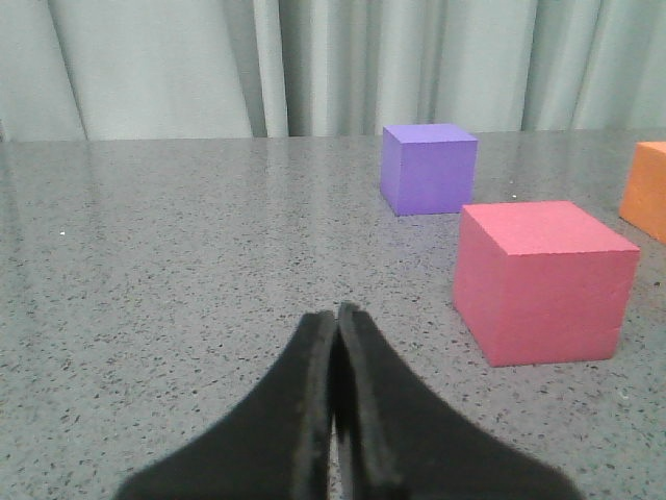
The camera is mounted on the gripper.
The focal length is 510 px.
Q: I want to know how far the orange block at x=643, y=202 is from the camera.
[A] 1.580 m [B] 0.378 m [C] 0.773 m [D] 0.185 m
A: B
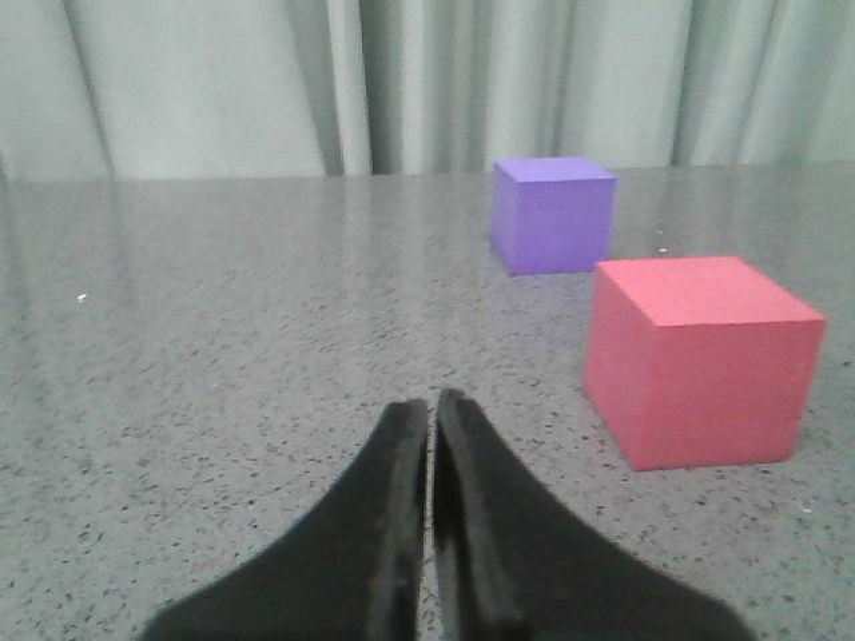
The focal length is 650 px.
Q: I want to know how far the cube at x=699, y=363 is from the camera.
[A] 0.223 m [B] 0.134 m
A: A
